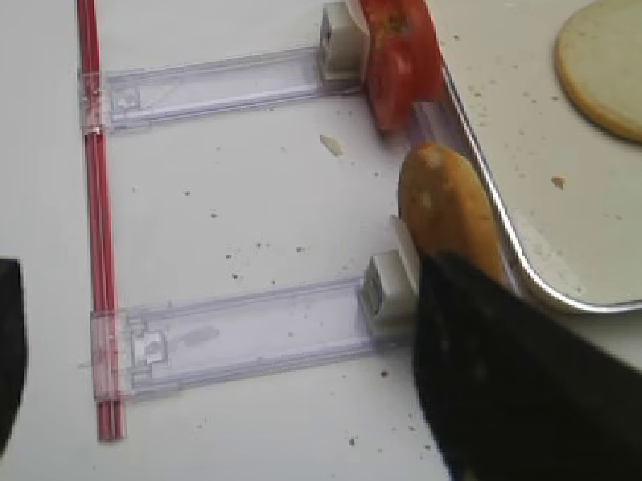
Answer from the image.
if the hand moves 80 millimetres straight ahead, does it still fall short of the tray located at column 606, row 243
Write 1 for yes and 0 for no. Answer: 1
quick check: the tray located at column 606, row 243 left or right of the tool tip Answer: right
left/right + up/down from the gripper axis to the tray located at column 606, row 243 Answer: right: 179 millimetres and down: 100 millimetres
